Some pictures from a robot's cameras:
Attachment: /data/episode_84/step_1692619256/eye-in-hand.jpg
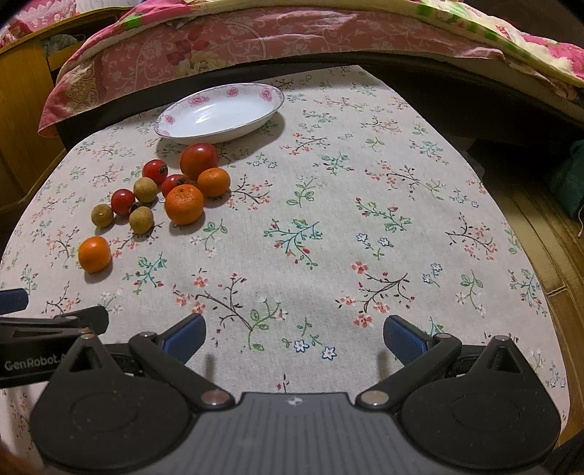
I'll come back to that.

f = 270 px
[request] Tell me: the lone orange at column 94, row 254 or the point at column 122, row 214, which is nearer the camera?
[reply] The lone orange at column 94, row 254.
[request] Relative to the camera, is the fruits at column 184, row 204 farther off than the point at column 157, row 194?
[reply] Nope.
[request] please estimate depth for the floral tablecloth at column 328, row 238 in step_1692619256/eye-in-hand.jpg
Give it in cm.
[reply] 21.7 centimetres.
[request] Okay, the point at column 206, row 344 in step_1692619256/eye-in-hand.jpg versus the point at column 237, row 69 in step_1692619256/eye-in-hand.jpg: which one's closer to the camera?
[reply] The point at column 206, row 344 in step_1692619256/eye-in-hand.jpg.
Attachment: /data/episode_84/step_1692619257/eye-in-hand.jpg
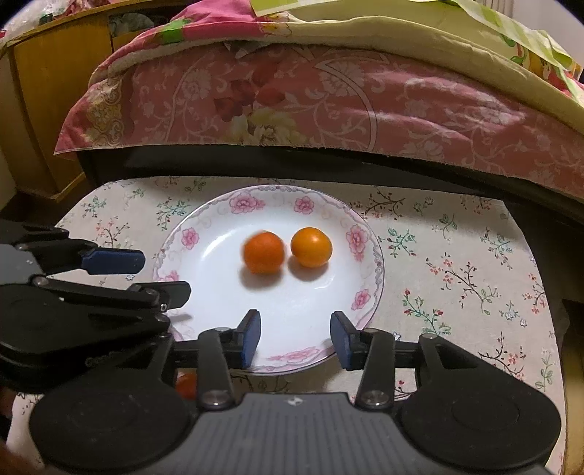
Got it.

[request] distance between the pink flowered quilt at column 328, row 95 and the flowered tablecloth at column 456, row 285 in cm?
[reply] 22.0 centimetres.
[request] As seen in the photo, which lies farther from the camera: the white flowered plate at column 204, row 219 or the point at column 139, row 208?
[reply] The point at column 139, row 208.
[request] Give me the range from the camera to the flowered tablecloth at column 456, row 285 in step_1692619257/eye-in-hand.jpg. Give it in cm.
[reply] 22.1 centimetres.
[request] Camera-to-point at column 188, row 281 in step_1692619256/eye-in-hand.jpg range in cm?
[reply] 19.5 centimetres.
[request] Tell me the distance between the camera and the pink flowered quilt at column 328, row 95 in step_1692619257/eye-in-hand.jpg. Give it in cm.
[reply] 23.6 centimetres.
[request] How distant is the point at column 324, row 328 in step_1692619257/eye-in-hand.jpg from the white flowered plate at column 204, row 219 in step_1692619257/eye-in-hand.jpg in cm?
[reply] 14.7 centimetres.
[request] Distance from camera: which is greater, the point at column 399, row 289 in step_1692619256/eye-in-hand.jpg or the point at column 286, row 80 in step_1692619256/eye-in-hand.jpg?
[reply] The point at column 286, row 80 in step_1692619256/eye-in-hand.jpg.
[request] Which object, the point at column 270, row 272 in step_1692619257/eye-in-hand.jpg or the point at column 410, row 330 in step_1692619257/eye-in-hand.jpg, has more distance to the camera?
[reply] The point at column 270, row 272 in step_1692619257/eye-in-hand.jpg.
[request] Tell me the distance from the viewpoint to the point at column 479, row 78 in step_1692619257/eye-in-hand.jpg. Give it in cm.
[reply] 19.1 centimetres.
